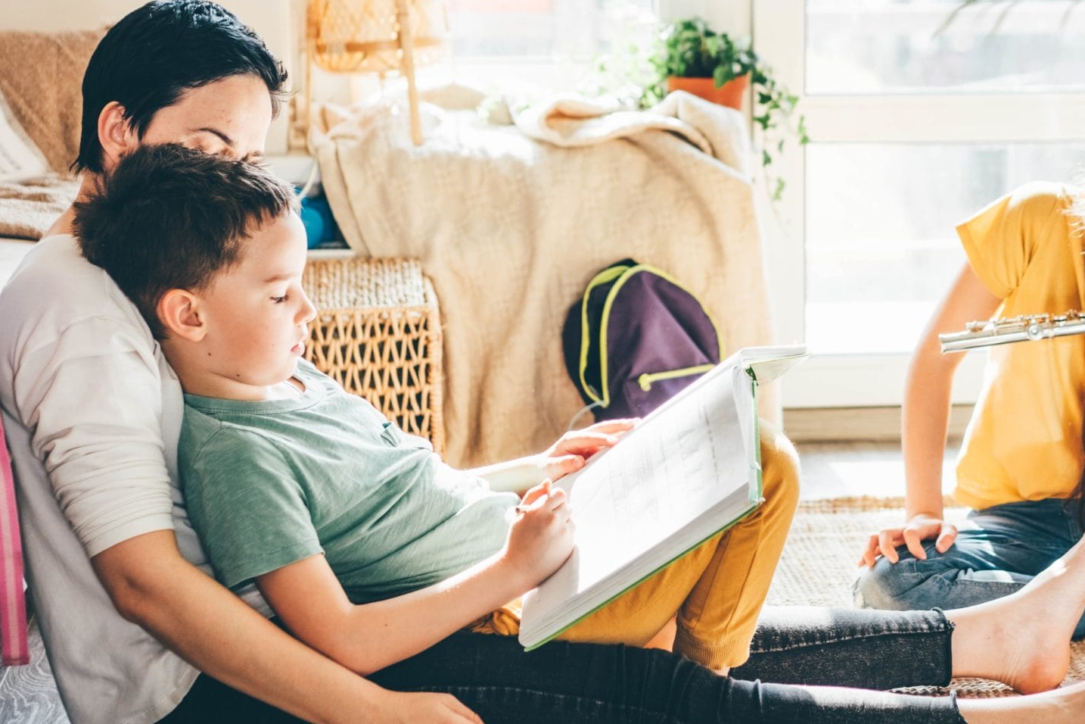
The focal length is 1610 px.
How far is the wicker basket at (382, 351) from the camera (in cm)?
231.1
